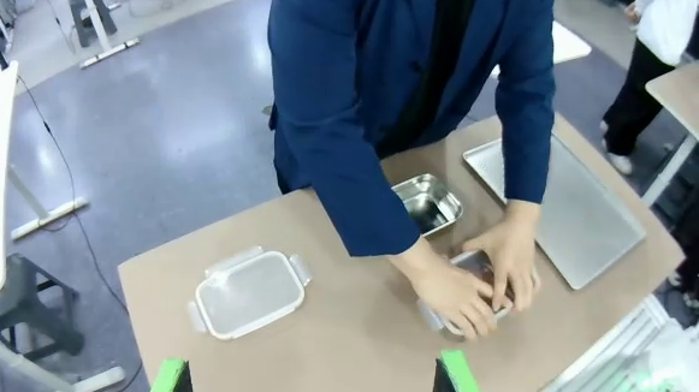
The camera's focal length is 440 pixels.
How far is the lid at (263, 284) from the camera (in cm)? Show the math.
Physical size ≈ 22.5 cm
Opposite edges: (193, 315), (304, 267)
Size in pixels = sqrt((304 - 193)^2 + (315 - 267)^2) = 121 px
Distance = focal length * physical size / size in pixels = 440 * 22.5 / 121 = 81.8 cm
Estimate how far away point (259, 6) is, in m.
3.14
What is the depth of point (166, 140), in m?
2.31
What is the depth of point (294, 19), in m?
0.55
